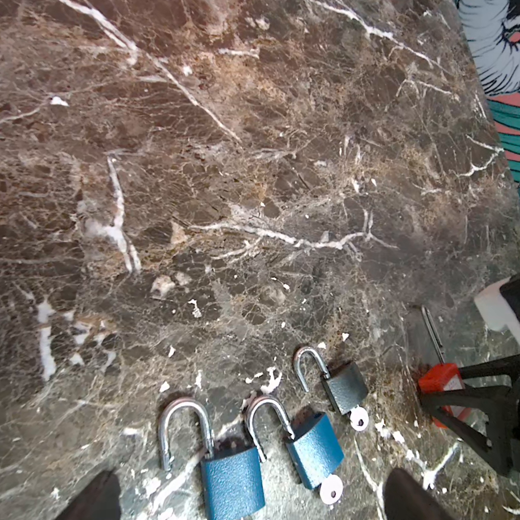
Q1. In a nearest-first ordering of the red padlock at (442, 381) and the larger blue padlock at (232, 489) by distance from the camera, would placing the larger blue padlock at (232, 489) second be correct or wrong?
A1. wrong

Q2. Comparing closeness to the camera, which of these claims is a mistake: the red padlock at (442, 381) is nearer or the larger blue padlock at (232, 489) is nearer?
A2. the red padlock is nearer

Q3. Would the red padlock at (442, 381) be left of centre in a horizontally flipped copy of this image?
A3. yes

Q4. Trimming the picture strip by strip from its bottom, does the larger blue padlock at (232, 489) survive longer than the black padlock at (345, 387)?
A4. no

